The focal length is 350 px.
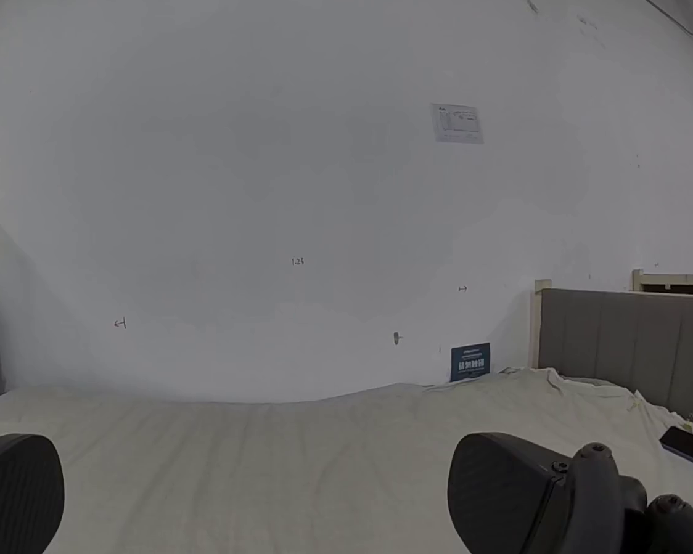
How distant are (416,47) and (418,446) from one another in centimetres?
143.7

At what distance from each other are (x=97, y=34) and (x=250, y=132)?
892 mm

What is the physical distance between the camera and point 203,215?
1.105m

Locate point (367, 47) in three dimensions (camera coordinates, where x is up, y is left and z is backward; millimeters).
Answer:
(911, -135, -1225)

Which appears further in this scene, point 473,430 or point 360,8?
point 360,8

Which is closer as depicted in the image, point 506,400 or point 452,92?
point 506,400

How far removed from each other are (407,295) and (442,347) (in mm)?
248

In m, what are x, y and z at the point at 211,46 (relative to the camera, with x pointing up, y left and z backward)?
(0.910, 0.478, -1.096)

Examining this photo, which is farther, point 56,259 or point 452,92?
point 452,92

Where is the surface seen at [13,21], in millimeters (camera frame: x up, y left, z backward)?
(1359, 1590, -860)

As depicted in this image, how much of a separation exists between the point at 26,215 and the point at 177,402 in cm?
97.0

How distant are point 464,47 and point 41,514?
1773 mm

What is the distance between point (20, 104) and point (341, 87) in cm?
141.1

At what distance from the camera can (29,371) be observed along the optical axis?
0.955 metres

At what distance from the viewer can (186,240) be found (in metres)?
1.094

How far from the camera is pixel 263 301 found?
1.148 meters

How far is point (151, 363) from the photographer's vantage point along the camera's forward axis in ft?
3.502

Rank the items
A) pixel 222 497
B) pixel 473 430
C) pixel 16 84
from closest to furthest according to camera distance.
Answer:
pixel 222 497, pixel 473 430, pixel 16 84

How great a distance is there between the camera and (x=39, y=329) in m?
0.971

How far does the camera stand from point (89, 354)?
1.017m

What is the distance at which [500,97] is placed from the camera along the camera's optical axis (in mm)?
1345

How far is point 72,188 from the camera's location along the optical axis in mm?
997

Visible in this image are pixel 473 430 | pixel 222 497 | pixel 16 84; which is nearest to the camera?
pixel 222 497
